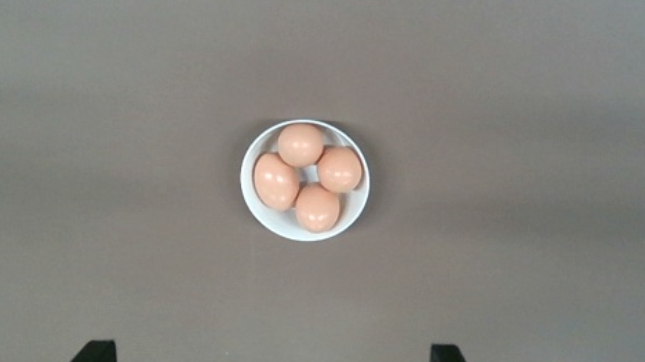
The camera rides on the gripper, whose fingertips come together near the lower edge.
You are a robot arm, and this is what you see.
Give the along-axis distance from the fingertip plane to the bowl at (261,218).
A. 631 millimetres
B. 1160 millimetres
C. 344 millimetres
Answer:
C
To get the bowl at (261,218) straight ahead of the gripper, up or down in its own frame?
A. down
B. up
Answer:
A
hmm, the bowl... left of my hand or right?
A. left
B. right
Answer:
A
